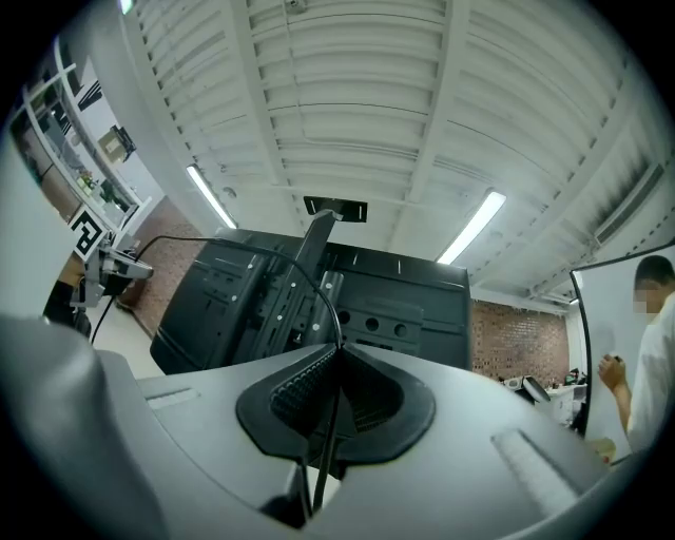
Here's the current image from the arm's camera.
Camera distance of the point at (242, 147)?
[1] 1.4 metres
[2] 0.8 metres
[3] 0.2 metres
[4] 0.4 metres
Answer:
1
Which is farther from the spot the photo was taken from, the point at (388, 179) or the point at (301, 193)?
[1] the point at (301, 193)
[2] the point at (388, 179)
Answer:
1
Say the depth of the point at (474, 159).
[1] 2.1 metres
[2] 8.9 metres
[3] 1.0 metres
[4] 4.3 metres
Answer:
3
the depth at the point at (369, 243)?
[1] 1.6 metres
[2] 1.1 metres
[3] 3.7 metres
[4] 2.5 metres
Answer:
4
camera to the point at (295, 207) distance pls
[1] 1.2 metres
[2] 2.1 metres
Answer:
2
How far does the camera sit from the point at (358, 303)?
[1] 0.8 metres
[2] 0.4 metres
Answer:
2
